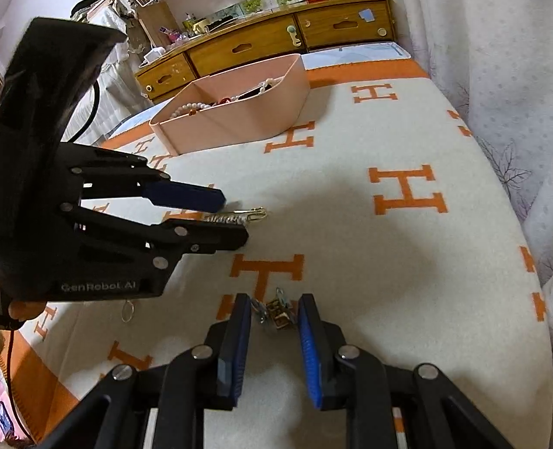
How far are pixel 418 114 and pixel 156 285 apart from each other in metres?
0.24

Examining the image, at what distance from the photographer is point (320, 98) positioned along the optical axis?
0.880 feet

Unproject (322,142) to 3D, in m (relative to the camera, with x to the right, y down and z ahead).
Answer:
(0.039, -0.068, 0.212)

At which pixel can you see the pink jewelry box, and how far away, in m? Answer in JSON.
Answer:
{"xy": [237, 111], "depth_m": 0.225}

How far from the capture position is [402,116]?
203 millimetres

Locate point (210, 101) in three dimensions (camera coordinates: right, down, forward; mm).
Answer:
(-100, -186, 363)

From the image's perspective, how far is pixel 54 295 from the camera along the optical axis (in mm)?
72

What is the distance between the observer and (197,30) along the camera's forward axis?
1.12 meters

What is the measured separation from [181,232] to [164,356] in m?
0.08

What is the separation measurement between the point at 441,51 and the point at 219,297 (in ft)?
1.84

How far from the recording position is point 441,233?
12.7 cm

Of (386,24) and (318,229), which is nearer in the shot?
(318,229)

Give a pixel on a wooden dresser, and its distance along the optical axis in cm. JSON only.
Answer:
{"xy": [273, 38], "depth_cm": 83.0}

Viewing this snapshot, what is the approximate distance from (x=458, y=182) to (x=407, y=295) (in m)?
0.09

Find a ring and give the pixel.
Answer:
(128, 310)

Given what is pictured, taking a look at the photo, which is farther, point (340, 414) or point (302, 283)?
point (302, 283)

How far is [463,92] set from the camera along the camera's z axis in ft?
1.25

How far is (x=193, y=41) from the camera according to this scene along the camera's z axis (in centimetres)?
90.3

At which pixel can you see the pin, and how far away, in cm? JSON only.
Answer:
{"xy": [244, 214], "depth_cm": 18.6}

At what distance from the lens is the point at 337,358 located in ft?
0.25

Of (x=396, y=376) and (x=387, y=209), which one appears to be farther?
(x=387, y=209)
